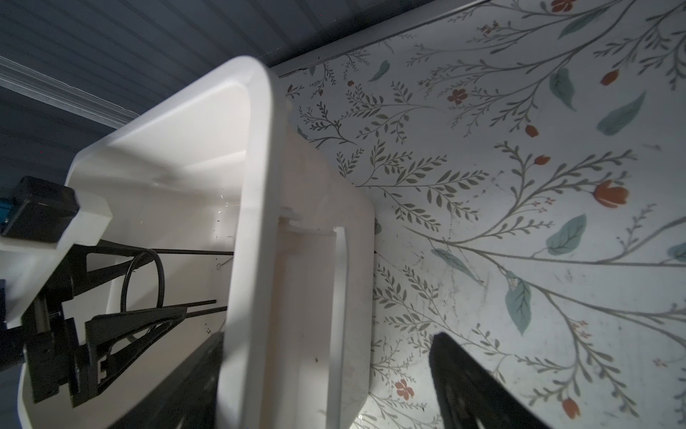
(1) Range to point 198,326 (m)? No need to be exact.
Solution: 0.37 metres
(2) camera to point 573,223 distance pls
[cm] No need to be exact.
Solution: 17 centimetres
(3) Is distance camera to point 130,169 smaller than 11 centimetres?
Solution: No
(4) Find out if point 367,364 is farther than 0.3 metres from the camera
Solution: No
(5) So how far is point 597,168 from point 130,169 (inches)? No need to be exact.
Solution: 16 inches
